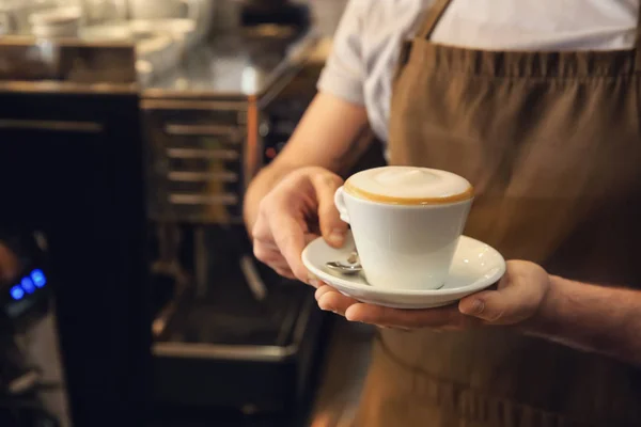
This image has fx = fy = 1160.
Measured from the camera, the white ceramic cup at <404, 239> is 88.4 cm away.
From the viewpoint of this photo, the metal spoon at <346, 267> is 94.3 cm away.
Comparing pixel <610, 59> and the white saucer at <456, 287>, the smaller distance from the camera belongs to the white saucer at <456, 287>.
Between the white ceramic cup at <404, 239> and the white saucer at <456, 287>, the distance is 5.5 cm.
From the viewpoint of this photo, pixel <591, 264> is 106.3 cm away.
Seen from the camera, pixel <332, 89> lies at a depth of 122.4 cm.
